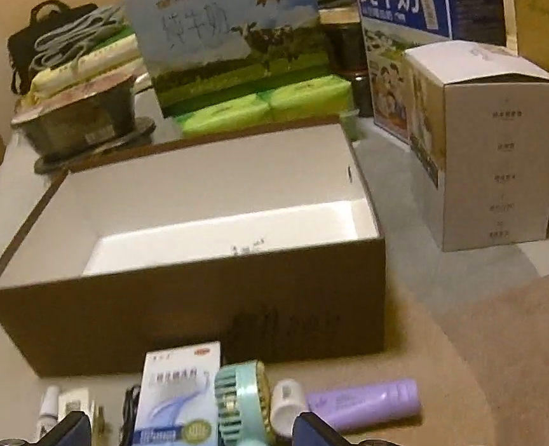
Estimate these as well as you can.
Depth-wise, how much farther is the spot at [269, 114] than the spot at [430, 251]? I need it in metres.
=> Around 0.184 m.
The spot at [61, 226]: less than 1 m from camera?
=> Yes.
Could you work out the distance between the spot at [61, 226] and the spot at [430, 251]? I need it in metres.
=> Around 0.421 m.
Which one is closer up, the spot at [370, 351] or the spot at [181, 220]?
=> The spot at [370, 351].
